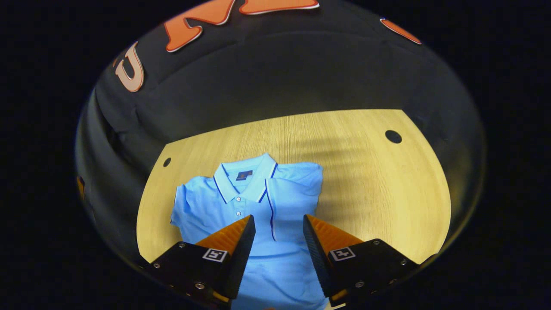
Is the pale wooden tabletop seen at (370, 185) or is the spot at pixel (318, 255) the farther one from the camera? Between the pale wooden tabletop seen at (370, 185) and the spot at pixel (318, 255), the one lying at greater depth is the pale wooden tabletop seen at (370, 185).
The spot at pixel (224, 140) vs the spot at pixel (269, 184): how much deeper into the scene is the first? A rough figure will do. Seen from the camera, the spot at pixel (224, 140) lies further off than the spot at pixel (269, 184) by about 141 mm.
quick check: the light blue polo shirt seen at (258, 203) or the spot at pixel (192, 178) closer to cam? Comparing the light blue polo shirt seen at (258, 203) and the spot at pixel (192, 178), the smaller distance from the camera belongs to the light blue polo shirt seen at (258, 203).
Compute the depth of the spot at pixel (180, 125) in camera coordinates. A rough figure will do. Seen from the camera, the spot at pixel (180, 125) lies at a depth of 426 mm.
